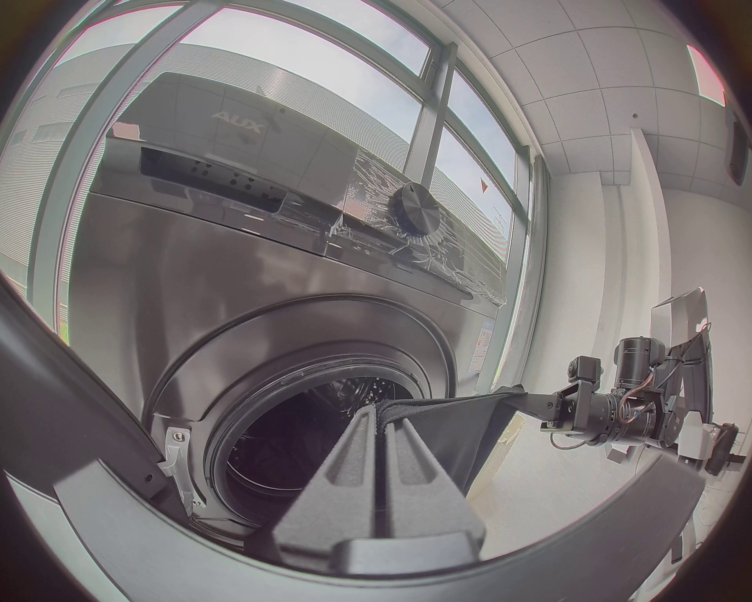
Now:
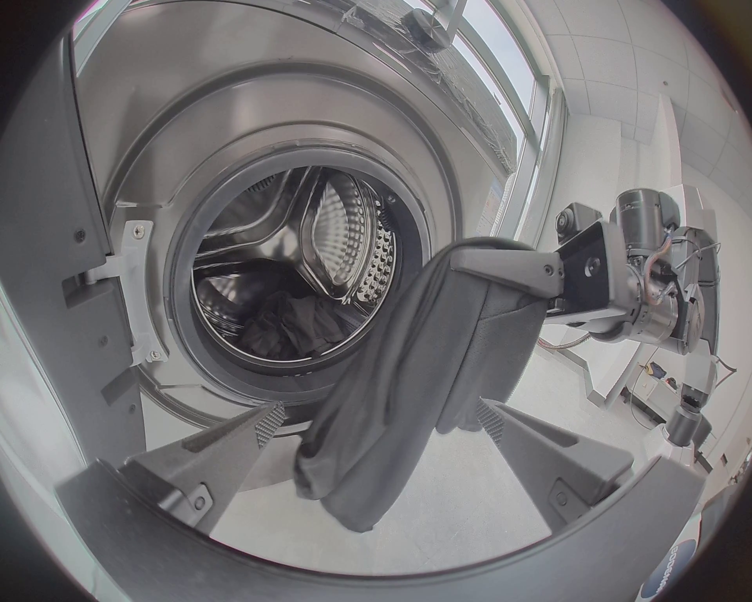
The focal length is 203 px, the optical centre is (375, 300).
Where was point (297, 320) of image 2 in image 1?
[305, 450]
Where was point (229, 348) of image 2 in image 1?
[248, 482]
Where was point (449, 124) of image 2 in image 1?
[439, 301]
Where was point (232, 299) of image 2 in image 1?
hidden
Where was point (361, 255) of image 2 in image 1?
hidden
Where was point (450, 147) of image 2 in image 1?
[440, 320]
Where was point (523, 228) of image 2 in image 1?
[521, 301]
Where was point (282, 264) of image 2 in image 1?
hidden
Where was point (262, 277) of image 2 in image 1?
hidden
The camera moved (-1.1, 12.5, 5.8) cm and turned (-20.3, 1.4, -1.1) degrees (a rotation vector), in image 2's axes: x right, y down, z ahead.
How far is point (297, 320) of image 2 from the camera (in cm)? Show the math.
Same point in image 1: (305, 450)
Lens distortion: too large to triangulate
Depth ≈ 35.1 cm
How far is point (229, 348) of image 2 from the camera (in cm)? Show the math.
Same point in image 1: (248, 482)
Lens distortion: too large to triangulate
Depth ≈ 23.8 cm
